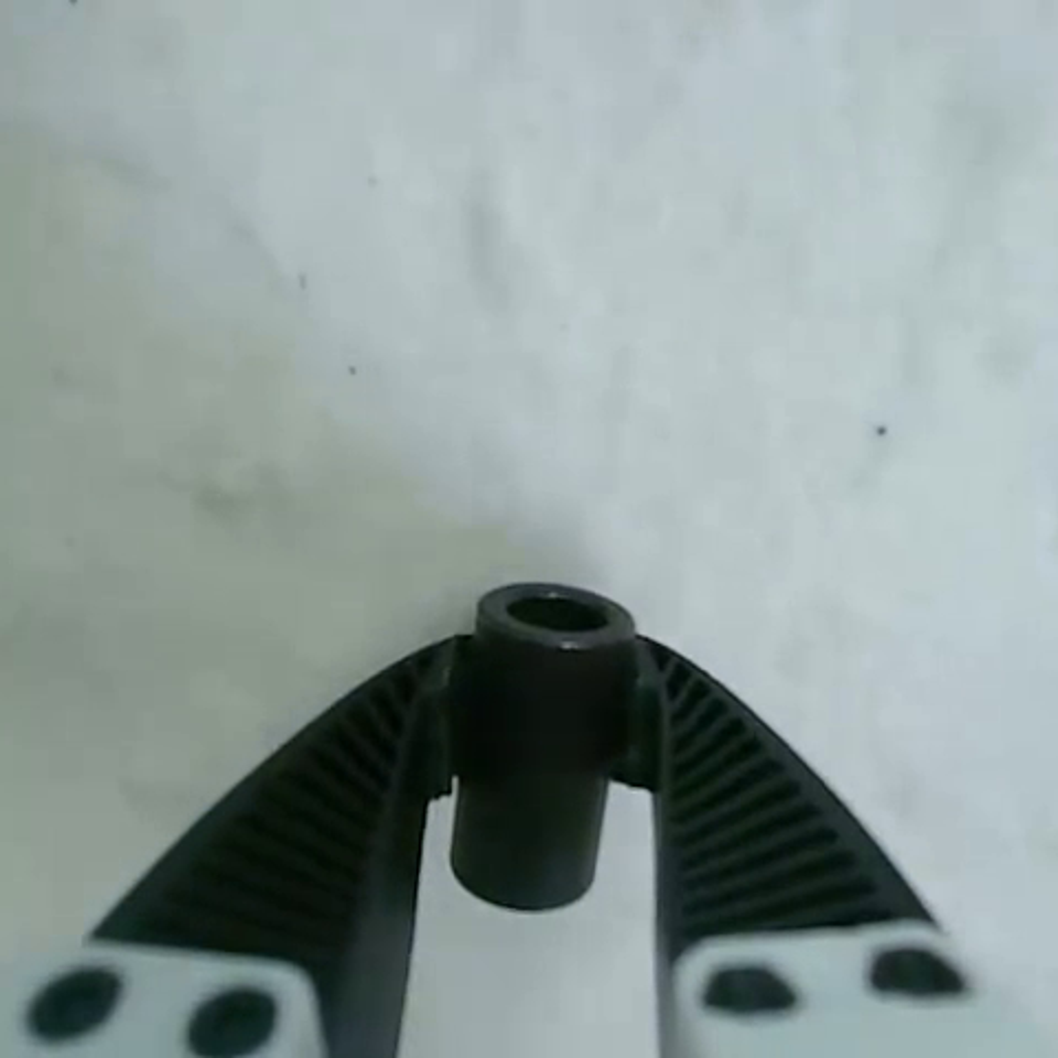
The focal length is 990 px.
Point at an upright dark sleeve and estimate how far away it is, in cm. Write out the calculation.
Location: (538, 772)
Edges: (556, 587), (556, 907)
Size in pixels = 907 - 587 = 320 px
Real size ≈ 3.8 cm
Depth = focal length × real size / size in pixels = 990 × 3.8 / 320 = 11.8 cm
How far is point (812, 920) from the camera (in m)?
0.08
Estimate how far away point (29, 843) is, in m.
0.14
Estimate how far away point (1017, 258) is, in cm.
12.0
